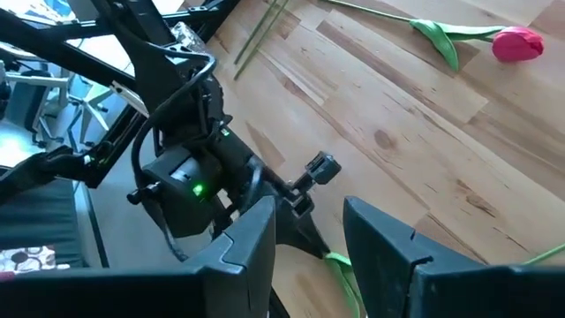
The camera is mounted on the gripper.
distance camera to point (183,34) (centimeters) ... 51.2
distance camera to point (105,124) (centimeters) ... 234.9
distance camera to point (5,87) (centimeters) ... 210.8
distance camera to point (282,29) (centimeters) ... 51.7
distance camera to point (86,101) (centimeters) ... 242.7
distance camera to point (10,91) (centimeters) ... 215.3
